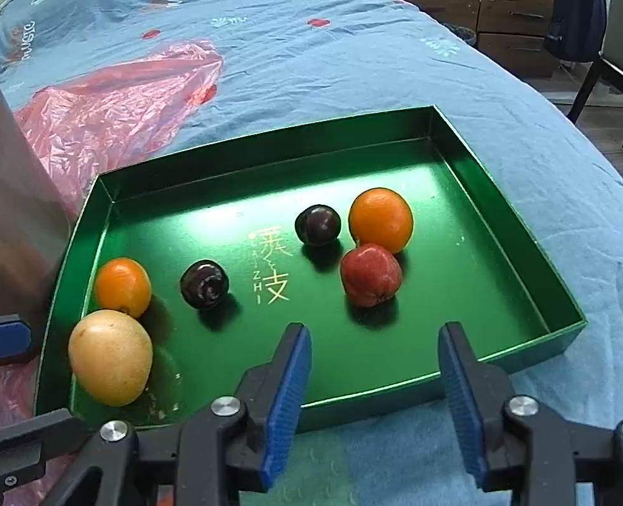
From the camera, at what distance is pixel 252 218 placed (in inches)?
10.88

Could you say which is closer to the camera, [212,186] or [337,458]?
[337,458]

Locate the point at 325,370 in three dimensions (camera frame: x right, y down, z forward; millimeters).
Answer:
(6, 61, 196)

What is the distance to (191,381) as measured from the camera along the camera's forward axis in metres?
0.200

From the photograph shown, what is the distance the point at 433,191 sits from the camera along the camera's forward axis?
0.887 ft

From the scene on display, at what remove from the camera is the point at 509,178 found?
26.3cm

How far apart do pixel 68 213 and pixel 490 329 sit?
11.99 inches

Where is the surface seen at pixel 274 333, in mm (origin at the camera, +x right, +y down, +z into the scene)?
(-21, 45, 214)

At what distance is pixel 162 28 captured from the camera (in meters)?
0.685

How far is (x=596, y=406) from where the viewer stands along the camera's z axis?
14.6 cm

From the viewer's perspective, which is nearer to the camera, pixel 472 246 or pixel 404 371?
pixel 404 371

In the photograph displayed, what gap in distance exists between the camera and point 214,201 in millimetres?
294

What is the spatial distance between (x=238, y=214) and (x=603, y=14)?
5.358 ft

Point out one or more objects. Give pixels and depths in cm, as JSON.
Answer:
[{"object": "bed", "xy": [272, 17], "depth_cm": 63.9}, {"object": "green tray", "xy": [518, 251], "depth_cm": 20.8}]

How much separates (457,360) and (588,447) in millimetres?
43

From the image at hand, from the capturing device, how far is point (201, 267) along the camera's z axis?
8.66 inches

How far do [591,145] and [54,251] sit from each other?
0.506 m

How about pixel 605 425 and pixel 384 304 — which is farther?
pixel 384 304
